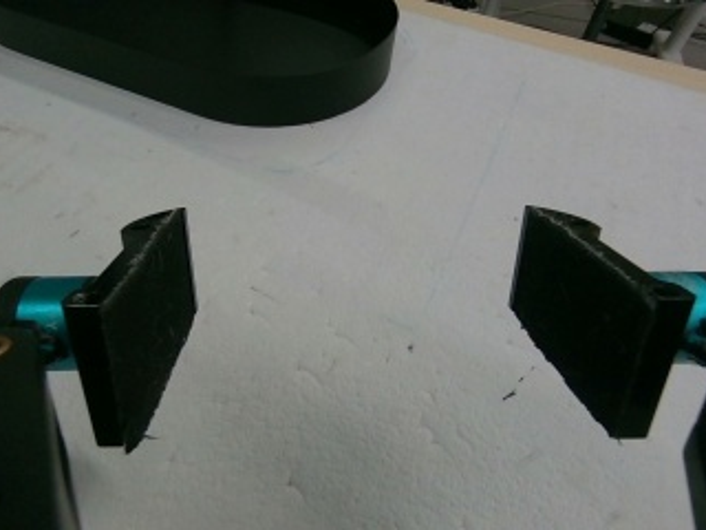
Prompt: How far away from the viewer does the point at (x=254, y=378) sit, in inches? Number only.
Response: 6.5

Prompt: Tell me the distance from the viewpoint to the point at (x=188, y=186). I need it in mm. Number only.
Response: 221

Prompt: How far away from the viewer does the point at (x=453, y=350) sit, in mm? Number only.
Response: 179

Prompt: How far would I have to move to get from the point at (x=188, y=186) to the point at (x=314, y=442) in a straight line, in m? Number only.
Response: 0.133

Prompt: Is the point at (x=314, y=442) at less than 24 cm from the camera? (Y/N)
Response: Y

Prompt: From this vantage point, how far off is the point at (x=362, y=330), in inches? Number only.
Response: 7.1

